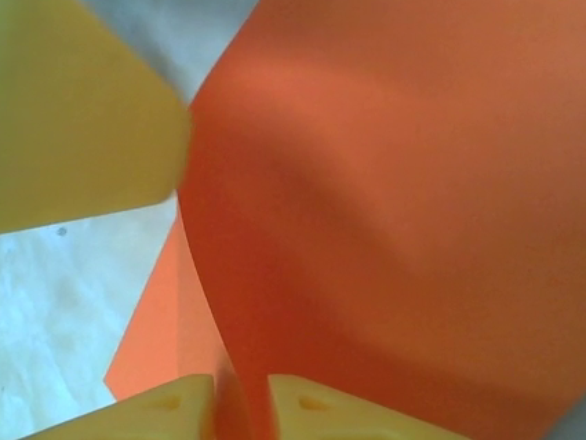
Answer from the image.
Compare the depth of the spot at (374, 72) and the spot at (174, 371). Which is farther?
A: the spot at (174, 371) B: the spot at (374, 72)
A
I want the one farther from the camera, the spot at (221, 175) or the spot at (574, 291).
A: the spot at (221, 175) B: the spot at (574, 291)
A
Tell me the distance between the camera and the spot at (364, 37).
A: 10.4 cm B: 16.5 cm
A
